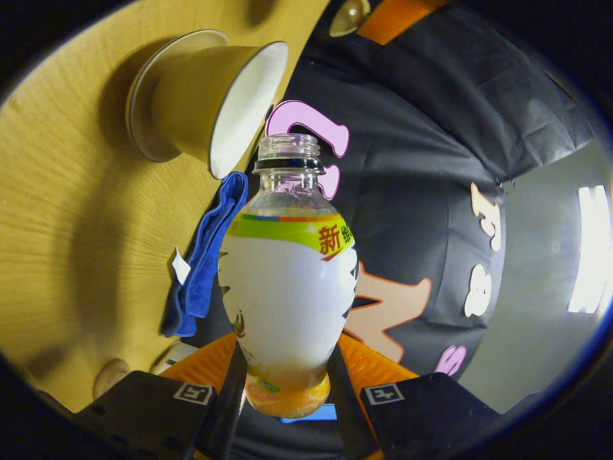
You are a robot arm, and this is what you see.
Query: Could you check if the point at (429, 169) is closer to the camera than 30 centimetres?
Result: No.
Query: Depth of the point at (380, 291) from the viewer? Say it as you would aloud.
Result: Fifty-eight centimetres.
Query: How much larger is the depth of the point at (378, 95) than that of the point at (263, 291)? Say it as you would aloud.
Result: Forty-nine centimetres.
